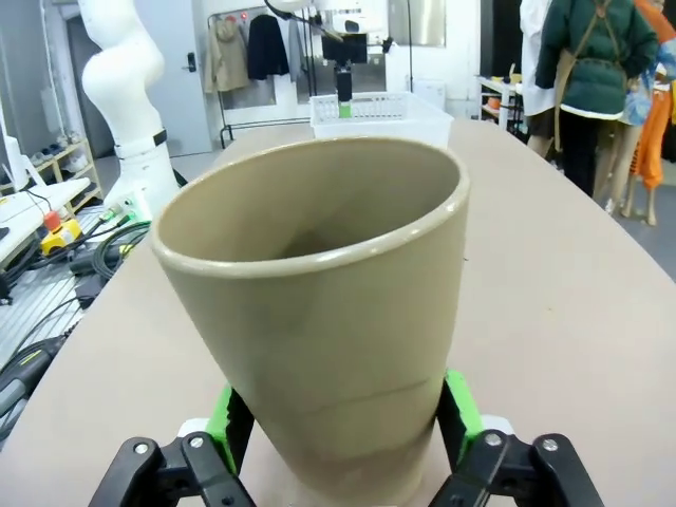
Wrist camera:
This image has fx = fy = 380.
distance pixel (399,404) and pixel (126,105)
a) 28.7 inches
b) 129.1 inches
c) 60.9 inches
a
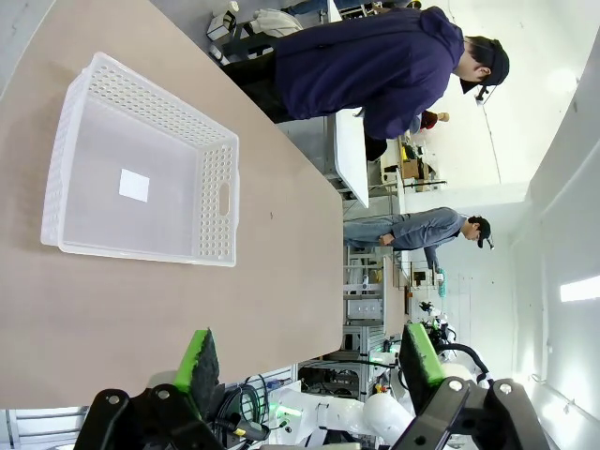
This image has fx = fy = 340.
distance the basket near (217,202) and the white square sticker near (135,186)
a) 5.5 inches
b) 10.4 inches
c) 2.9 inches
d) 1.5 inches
a
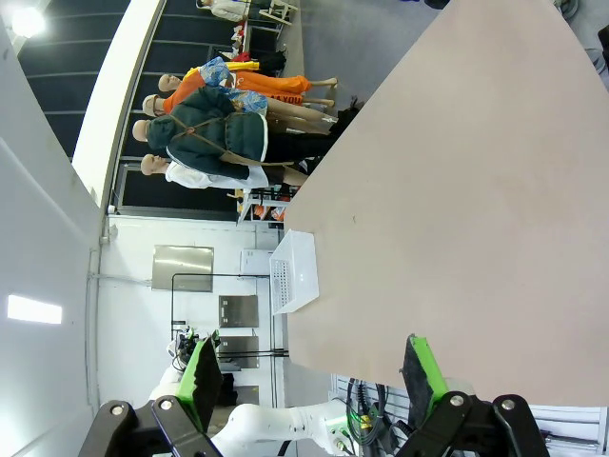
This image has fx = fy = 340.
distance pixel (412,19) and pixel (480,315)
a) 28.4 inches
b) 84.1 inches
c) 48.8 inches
b
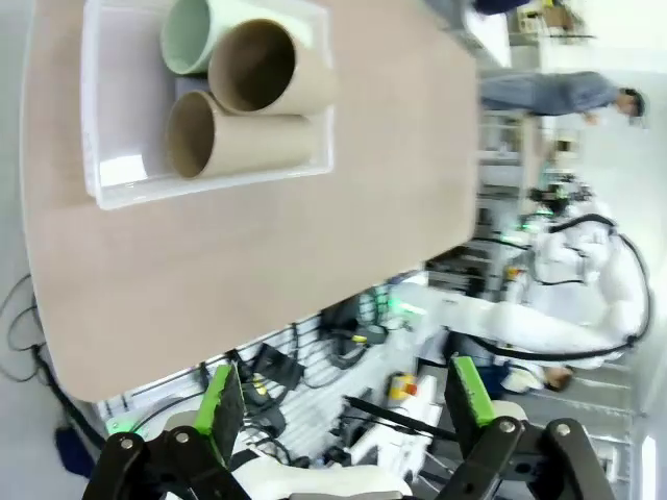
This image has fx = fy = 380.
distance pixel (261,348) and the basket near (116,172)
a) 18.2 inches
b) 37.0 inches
a
